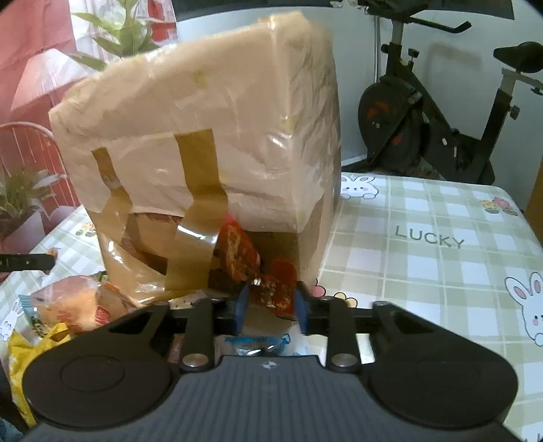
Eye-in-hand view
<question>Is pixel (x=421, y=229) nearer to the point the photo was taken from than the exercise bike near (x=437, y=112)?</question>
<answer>yes</answer>
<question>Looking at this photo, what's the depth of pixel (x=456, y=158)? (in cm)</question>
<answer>79.0 centimetres</answer>
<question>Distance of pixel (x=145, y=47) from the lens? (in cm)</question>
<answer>58.2 centimetres</answer>
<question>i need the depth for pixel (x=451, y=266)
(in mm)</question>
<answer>218 millimetres</answer>
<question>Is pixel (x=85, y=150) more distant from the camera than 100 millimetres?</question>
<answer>yes</answer>
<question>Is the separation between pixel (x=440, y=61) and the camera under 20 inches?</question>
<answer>no</answer>
